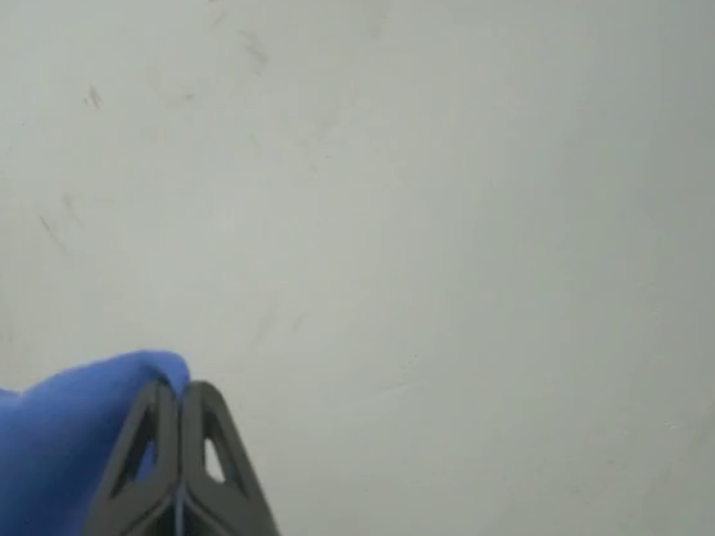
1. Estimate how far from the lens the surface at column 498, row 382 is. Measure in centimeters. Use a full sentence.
From where the picture was taken, the surface at column 498, row 382 is about 35.4 centimeters away.
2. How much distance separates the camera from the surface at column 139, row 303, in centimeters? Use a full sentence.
From where the picture was taken, the surface at column 139, row 303 is about 38.9 centimeters away.
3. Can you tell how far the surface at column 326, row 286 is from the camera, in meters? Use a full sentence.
From where the picture was taken, the surface at column 326, row 286 is about 0.368 meters away.
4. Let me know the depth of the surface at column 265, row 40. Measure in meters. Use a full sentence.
The surface at column 265, row 40 is at a depth of 0.367 meters.
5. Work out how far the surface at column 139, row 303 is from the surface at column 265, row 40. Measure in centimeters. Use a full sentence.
The distance of the surface at column 139, row 303 from the surface at column 265, row 40 is about 17.4 centimeters.
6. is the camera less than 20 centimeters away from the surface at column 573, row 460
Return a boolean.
False
